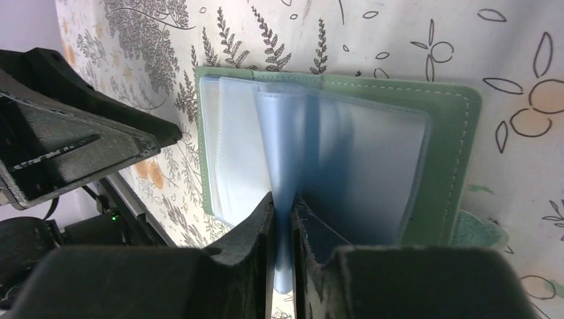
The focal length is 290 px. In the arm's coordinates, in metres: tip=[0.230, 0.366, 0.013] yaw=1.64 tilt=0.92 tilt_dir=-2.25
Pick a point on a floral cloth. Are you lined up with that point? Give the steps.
Floral cloth: at (482, 44)
Spot straight below the gripper: (293, 193)
Error right in the picture ≈ 0.076 m
Error up in the picture ≈ 0.070 m
Picture right, in the arm's axes = (cos(yaw), sin(yaw)) = (cos(1.64), sin(1.64)) = (-0.069, 0.998)
Picture up, in the arm's axes = (-sin(yaw), cos(yaw)) = (-0.998, -0.069)
Move = error right * picture right + error up * picture up = 0.076 * (-0.069, 0.998) + 0.070 * (-0.998, -0.069) = (-0.075, 0.071) m
New position = tip + move = (0.230, 0.366) + (-0.075, 0.071) = (0.155, 0.437) m
Distance to move = sqrt((-0.075)^2 + 0.071^2) = 0.103 m
Lined up (within 0.02 m)? 0.103 >= 0.02, so no
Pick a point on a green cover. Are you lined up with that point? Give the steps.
Green cover: at (451, 102)
Spot straight below the gripper: (293, 193)
Error right in the picture ≈ 0.070 m
Error up in the picture ≈ 0.052 m
Picture right, in the arm's axes = (cos(yaw), sin(yaw)) = (cos(1.64), sin(1.64)) = (-0.069, 0.998)
Picture up, in the arm's axes = (-sin(yaw), cos(yaw)) = (-0.998, -0.069)
Move = error right * picture right + error up * picture up = 0.070 * (-0.069, 0.998) + 0.052 * (-0.998, -0.069) = (-0.057, 0.066) m
New position = tip + move = (0.230, 0.366) + (-0.057, 0.066) = (0.173, 0.432) m
Distance to move = sqrt((-0.057)^2 + 0.066^2) = 0.087 m
Lined up (within 0.02 m)? 0.087 >= 0.02, so no
